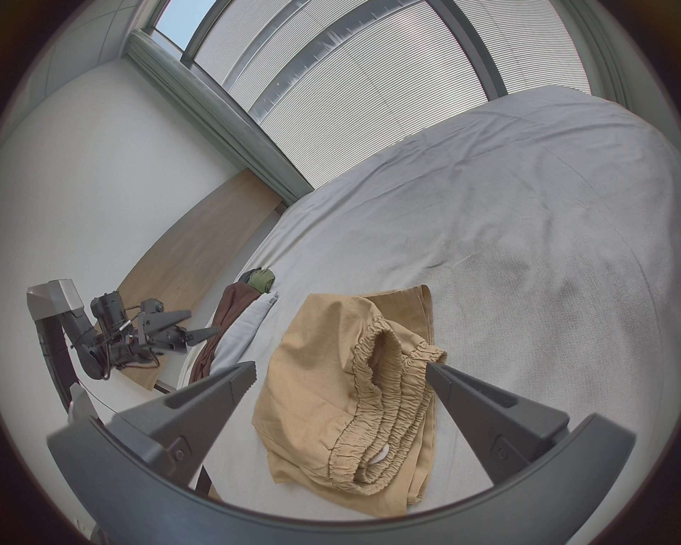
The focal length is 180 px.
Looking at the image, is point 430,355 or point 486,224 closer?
point 430,355

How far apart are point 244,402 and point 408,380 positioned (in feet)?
1.076

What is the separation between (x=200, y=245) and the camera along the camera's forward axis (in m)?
0.885

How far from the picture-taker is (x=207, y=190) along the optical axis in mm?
1012

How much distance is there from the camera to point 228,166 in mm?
1169

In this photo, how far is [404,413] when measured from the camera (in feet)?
0.425

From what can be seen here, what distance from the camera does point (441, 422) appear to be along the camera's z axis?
118mm

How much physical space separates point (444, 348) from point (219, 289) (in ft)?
3.590

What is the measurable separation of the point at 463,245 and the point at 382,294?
128 millimetres

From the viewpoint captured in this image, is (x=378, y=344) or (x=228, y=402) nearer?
(x=228, y=402)

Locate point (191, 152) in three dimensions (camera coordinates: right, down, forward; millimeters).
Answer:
(-1057, -861, 935)

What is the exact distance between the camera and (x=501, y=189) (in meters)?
0.222

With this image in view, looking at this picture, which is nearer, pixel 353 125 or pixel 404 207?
pixel 404 207

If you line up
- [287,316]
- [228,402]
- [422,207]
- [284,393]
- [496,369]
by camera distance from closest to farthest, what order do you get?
[228,402]
[496,369]
[284,393]
[422,207]
[287,316]

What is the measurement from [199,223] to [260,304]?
838mm

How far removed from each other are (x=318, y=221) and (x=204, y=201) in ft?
2.804

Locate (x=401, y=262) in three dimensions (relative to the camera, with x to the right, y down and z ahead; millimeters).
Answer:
(96, -16, 275)

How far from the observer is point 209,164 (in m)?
1.045

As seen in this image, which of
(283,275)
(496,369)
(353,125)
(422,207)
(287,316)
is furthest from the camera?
(353,125)

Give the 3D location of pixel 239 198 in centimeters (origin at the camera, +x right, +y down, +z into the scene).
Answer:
(-69.6, -51.3, 112.8)

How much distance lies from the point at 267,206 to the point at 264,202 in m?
0.037

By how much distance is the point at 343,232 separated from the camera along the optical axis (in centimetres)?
47.7

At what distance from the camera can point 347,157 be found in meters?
1.117
